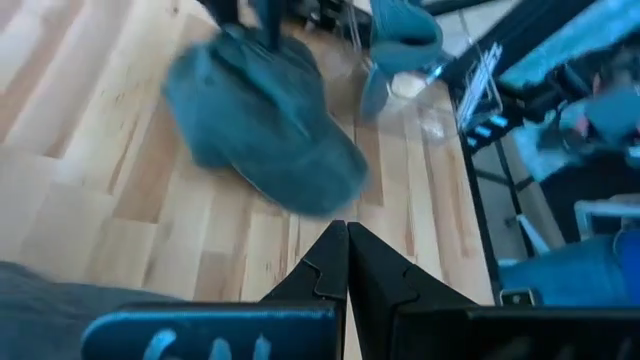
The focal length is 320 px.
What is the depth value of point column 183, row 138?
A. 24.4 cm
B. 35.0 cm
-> B.
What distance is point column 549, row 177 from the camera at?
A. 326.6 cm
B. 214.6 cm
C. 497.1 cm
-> B.
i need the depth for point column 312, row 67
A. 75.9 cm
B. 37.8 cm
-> B.
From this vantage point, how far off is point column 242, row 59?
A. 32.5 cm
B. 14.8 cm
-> A.
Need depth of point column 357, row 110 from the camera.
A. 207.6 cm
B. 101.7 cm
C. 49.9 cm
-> C.
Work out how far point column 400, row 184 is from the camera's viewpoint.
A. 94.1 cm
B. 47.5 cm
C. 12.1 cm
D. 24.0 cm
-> B.
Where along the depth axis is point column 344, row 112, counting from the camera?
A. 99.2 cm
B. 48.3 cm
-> B.
